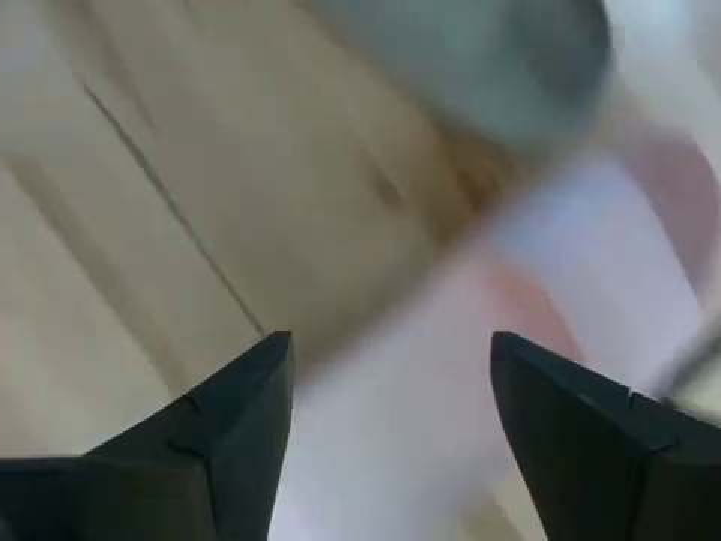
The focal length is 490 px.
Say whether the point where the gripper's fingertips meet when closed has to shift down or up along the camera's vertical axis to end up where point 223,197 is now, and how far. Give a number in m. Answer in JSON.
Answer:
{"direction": "up", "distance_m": 0.051}

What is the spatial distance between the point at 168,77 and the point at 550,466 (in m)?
0.21

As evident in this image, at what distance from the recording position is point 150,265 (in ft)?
0.69

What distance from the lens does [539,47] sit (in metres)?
0.24

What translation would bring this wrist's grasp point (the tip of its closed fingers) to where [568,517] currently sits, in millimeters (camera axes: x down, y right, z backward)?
(20, 23, 32)

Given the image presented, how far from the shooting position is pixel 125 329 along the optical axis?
20.7 cm

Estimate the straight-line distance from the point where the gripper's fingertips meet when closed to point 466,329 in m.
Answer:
0.10

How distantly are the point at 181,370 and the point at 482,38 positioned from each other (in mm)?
209

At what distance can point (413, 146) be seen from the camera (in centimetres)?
23.0

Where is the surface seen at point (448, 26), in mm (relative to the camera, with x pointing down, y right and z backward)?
(-117, 42, -233)

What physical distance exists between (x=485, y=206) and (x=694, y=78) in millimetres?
137

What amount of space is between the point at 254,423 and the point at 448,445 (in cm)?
14.7

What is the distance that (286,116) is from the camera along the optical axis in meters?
0.22

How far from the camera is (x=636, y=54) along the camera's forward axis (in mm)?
250

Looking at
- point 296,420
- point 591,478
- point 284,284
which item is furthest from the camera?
point 284,284

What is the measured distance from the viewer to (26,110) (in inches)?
7.93

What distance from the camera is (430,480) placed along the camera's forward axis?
20.3 centimetres

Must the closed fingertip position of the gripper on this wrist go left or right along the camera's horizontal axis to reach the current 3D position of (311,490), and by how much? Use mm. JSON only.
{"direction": "left", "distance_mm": 29}

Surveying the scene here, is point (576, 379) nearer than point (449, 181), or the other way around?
point (576, 379)

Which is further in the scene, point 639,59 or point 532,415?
point 639,59

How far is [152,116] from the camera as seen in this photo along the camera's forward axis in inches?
8.27

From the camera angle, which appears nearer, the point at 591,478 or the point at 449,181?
the point at 591,478

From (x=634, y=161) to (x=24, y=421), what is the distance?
0.926 ft

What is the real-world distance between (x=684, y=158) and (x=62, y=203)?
0.27 m

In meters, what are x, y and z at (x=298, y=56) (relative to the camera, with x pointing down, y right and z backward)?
(-0.097, -0.028, -0.221)

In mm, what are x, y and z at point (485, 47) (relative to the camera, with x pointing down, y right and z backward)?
(-108, 61, -236)

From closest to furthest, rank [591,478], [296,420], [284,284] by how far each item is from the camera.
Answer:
[591,478]
[296,420]
[284,284]
